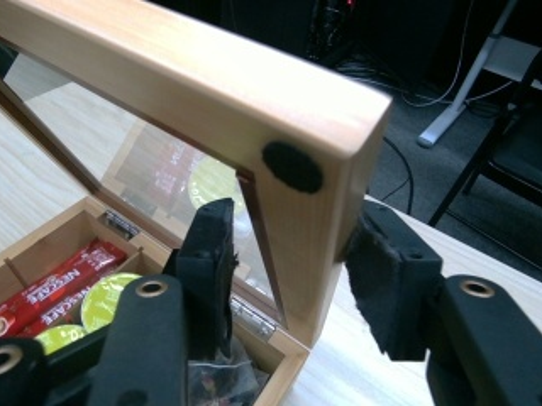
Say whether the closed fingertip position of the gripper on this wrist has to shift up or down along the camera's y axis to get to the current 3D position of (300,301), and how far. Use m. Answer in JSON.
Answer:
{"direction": "down", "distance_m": 0.030}

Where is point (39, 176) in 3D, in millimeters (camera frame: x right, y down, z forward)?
(-276, -31, 427)

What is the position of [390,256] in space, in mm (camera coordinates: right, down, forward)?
(24, 11, 75)

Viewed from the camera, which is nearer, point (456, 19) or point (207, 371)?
point (207, 371)

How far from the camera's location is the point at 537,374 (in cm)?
5.0

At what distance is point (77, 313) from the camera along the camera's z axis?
0.252m

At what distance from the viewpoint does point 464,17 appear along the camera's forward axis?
166.2cm

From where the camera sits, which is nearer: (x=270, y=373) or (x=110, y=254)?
(x=270, y=373)

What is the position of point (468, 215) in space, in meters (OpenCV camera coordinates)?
(0.724, 0.047, 1.374)

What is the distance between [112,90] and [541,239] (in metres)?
1.614

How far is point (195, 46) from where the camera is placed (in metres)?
0.059

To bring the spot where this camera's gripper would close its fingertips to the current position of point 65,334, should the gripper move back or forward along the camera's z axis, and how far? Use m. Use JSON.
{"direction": "forward", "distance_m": 0.124}

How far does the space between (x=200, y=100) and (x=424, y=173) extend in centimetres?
159.1

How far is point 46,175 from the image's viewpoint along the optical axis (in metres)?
0.430

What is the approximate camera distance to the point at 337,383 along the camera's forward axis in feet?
1.011

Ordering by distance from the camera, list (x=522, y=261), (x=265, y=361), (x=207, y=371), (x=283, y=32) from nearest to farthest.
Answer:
(x=207, y=371) → (x=265, y=361) → (x=522, y=261) → (x=283, y=32)

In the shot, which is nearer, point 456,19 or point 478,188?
point 478,188

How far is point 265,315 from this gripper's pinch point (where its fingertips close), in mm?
165

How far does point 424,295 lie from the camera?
74 millimetres

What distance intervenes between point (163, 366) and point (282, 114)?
3.9 centimetres

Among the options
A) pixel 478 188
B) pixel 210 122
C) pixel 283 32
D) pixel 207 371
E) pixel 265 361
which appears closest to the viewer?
pixel 210 122

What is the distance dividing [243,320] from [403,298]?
20.2 cm

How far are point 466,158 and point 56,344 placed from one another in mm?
1724

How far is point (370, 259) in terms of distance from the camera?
3.31 inches

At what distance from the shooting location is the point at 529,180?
0.903 metres

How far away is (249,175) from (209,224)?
2.1cm

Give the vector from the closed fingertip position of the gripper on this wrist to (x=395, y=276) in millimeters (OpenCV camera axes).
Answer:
(19, 8, -40)
